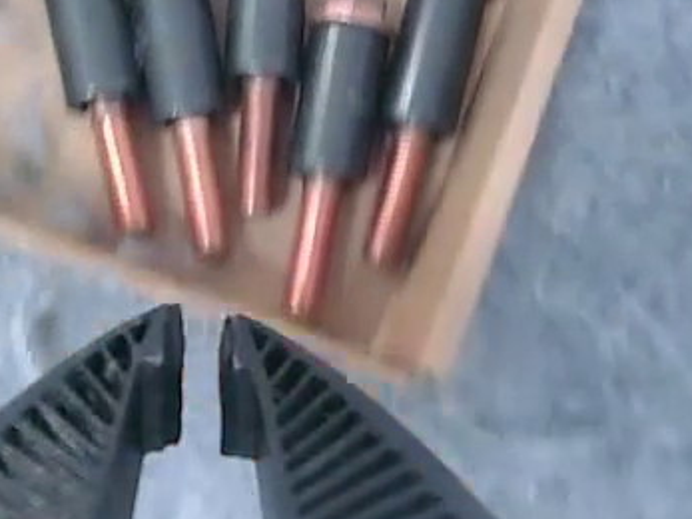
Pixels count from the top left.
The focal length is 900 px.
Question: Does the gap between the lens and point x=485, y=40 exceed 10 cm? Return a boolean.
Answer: True

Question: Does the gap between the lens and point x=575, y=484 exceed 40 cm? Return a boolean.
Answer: False

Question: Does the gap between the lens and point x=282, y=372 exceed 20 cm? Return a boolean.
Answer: False

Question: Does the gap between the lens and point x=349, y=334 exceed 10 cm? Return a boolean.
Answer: True

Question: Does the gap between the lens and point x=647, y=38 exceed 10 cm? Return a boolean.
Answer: True

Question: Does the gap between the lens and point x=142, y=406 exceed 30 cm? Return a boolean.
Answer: False

